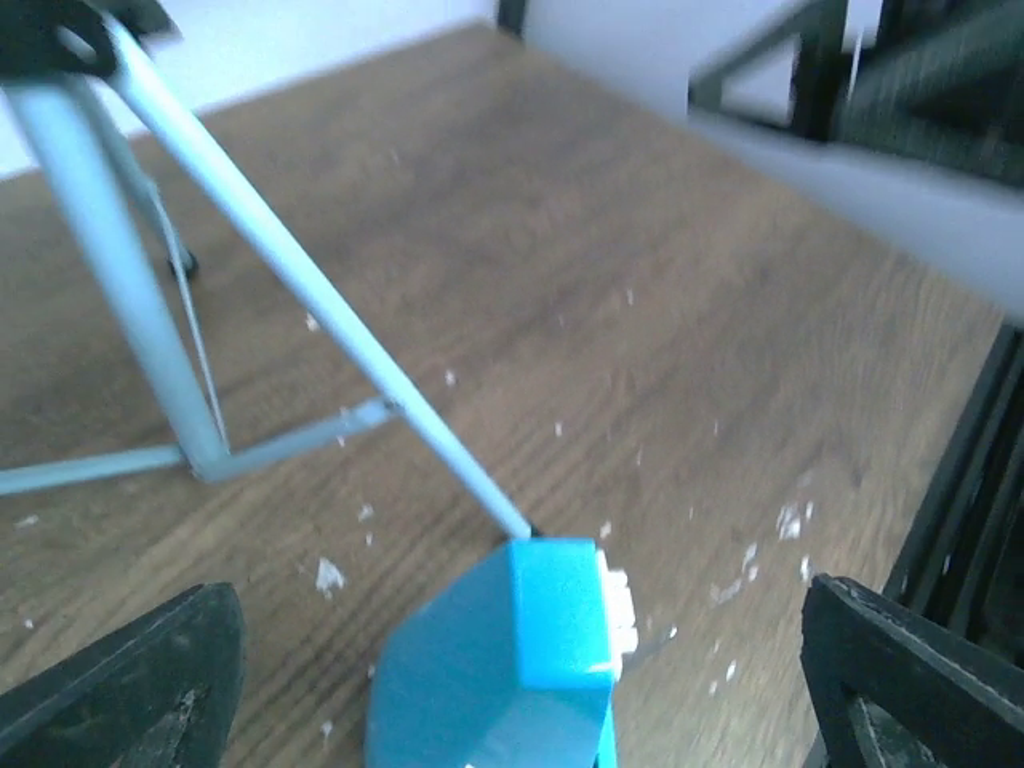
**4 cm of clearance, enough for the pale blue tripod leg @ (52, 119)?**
yes

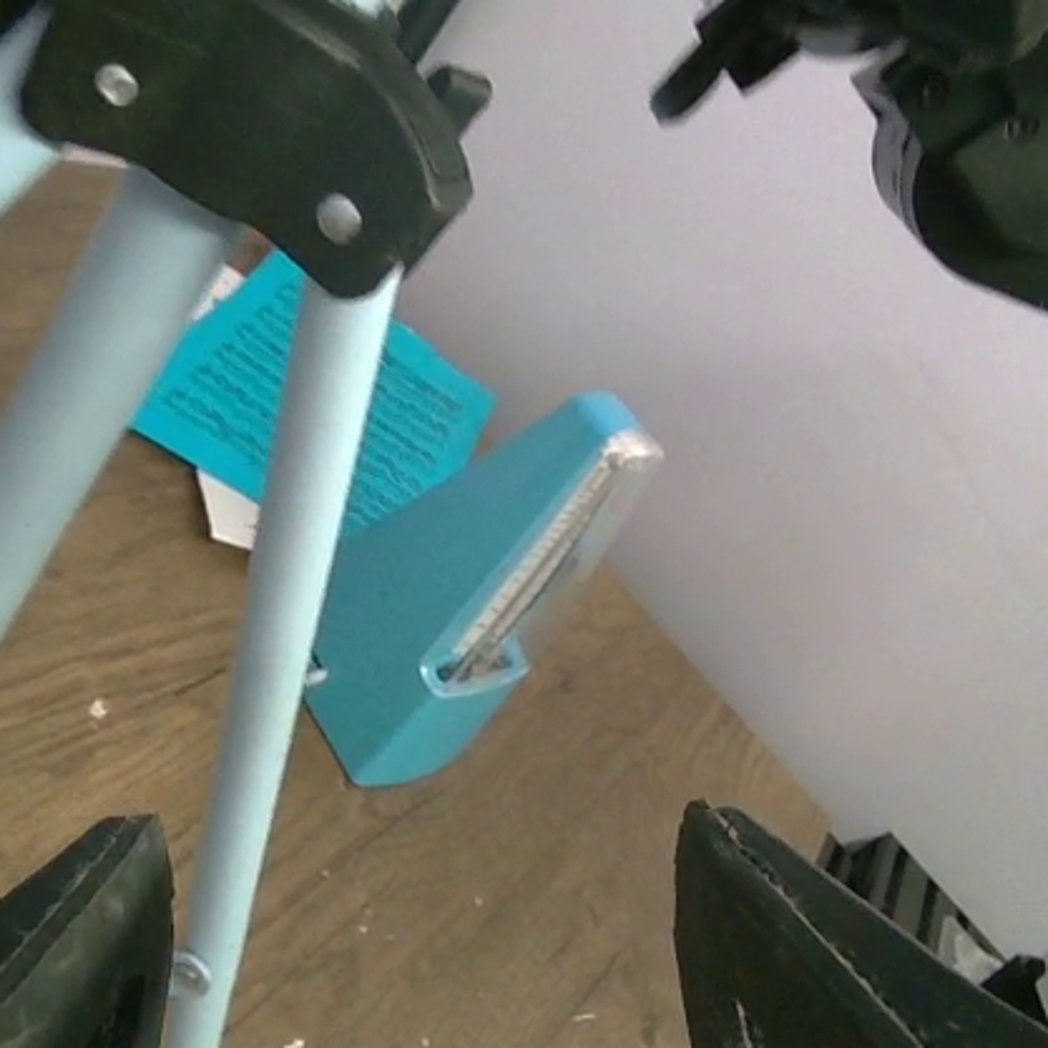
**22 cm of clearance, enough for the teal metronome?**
yes

